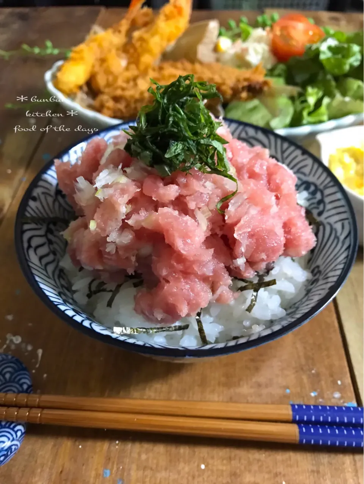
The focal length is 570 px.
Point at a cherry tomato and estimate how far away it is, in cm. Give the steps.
Position in the image: (293, 37)
Endpoints: (272, 46), (319, 27)
Size in the image = √((319 - 272)² + (46 - 27)²) = 51 px
Physical size ≈ 3.0 cm
Depth = focal length × physical size / size in the image = 570 × 3.0 / 51 = 33.5 cm
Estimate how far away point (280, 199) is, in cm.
21.2
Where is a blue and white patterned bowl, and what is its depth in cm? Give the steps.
Position in the image: (320, 262)
Endpoints: (20, 257), (356, 236)
Size in the image = √((356 - 20)² + (257 - 236)²) = 337 px
Physical size ≈ 12.7 cm
Depth = focal length × physical size / size in the image = 570 × 12.7 / 337 = 21.5 cm
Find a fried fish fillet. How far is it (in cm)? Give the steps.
Position in the image: (170, 71)
Endpoints: (97, 96), (264, 73)
Size in the image = √((264 - 97)² + (96 - 73)²) = 169 px
Physical size ≈ 8.7 cm
Depth = focal length × physical size / size in the image = 570 × 8.7 / 169 = 29.3 cm
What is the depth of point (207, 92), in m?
0.21
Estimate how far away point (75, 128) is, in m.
0.29
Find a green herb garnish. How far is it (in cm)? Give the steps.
Position in the image: (181, 131)
Endpoints: (151, 80), (222, 212)
Size in the image = √((222 - 151)² + (212 - 80)²) = 150 px
Physical size ≈ 5.2 cm
Depth = focal length × physical size / size in the image = 570 × 5.2 / 150 = 19.8 cm
